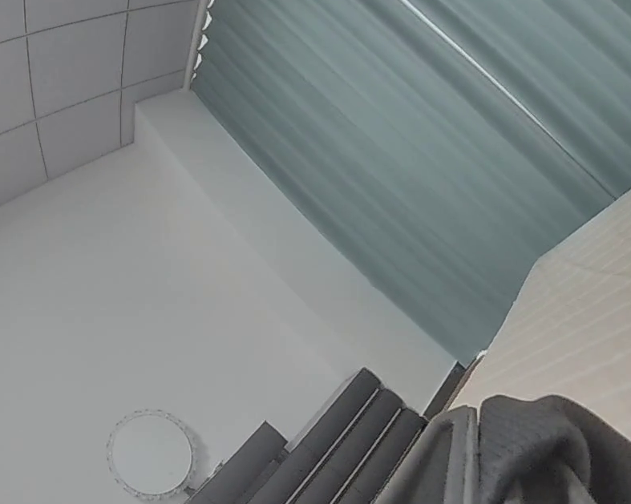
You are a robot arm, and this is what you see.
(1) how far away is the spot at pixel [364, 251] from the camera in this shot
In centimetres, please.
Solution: That's 270.2 centimetres.
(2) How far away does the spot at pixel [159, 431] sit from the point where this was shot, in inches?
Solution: The depth is 95.1 inches.
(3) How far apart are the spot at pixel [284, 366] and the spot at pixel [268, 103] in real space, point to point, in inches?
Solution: Roughly 65.6 inches.
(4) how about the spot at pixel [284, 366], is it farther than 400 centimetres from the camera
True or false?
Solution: False
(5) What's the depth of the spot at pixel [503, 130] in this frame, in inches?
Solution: 63.3 inches from the camera.
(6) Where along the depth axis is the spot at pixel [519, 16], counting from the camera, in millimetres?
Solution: I'd estimate 1304 millimetres.
